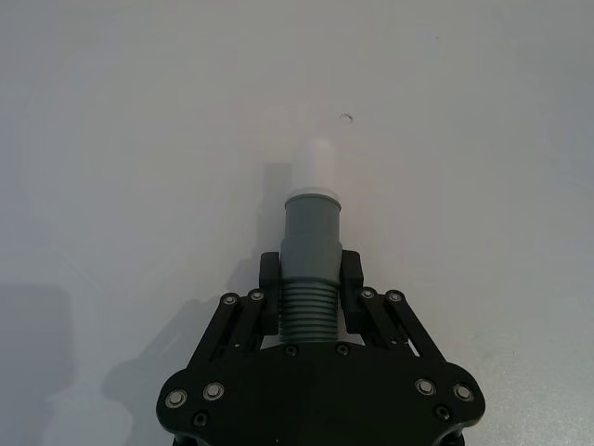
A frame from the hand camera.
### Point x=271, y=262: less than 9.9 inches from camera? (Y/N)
Y

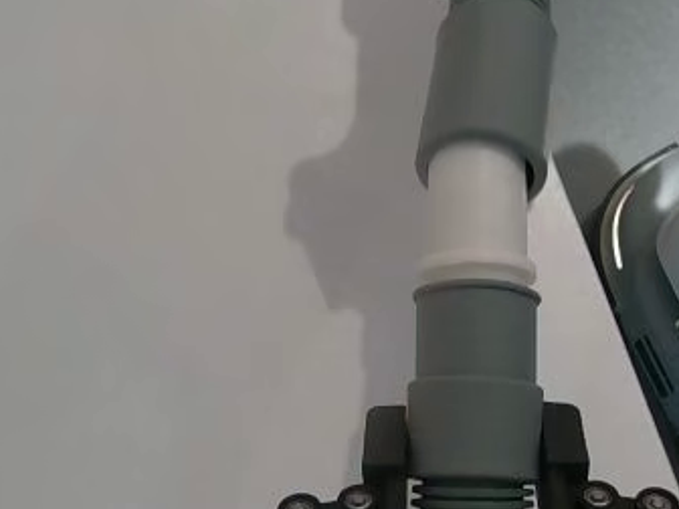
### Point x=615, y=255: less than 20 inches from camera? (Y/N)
N

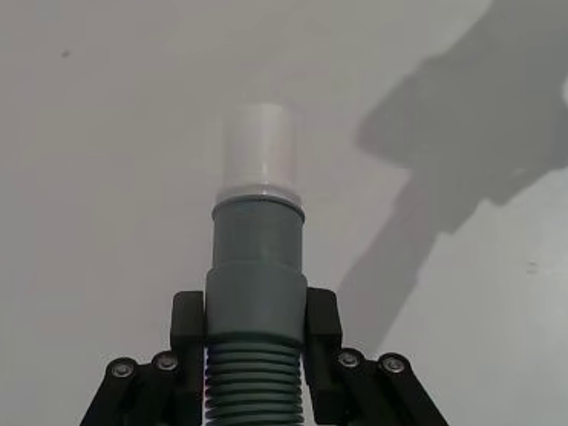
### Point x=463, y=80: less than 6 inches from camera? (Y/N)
N

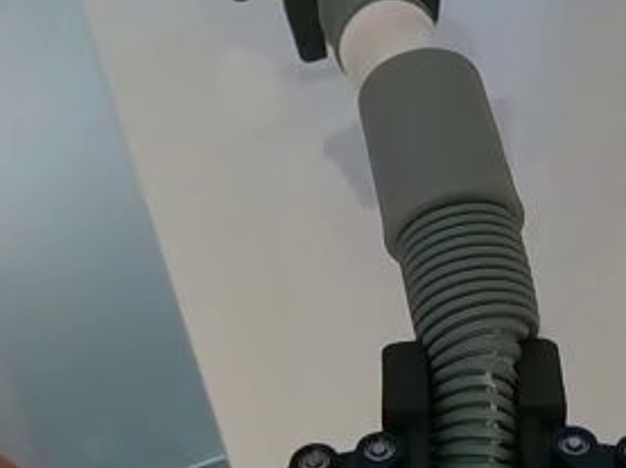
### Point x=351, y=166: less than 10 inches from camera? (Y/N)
N

